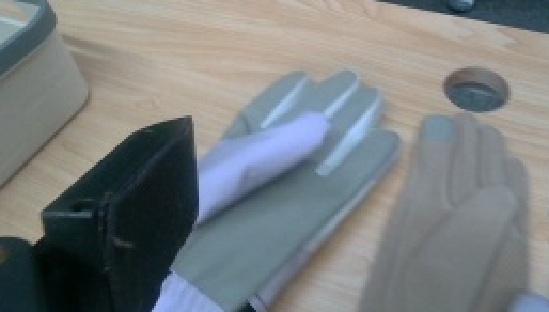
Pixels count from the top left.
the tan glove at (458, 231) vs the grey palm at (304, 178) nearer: the tan glove
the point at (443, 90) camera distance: 347 millimeters
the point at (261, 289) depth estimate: 252 millimeters
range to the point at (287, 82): 362 millimeters
